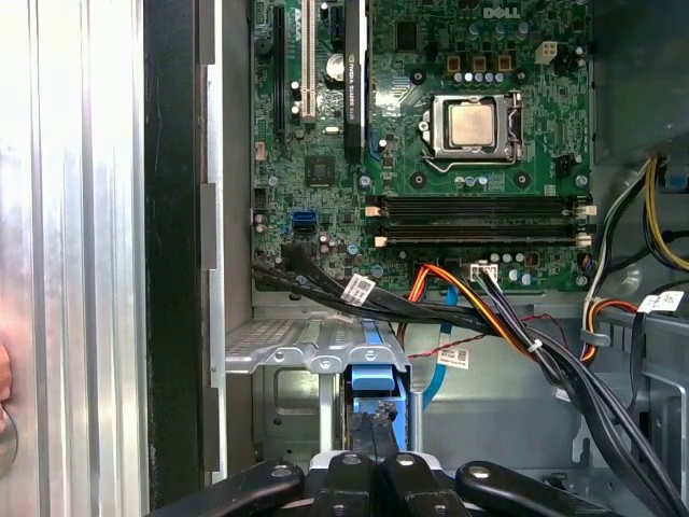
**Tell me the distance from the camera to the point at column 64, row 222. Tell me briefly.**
Somewhere near 32.8 centimeters.

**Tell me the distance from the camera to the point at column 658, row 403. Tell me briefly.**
Somewhere near 30.4 centimeters.

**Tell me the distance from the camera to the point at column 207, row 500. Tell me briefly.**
Somewhere near 9.3 centimeters.

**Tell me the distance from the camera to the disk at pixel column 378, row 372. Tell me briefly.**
Somewhere near 16.7 centimeters.

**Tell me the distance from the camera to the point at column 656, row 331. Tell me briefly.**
Somewhere near 24.3 centimeters.

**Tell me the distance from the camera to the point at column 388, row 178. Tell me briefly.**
Somewhere near 30.8 centimeters.

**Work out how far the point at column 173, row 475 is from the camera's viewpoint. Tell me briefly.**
It's 15.3 centimeters away.

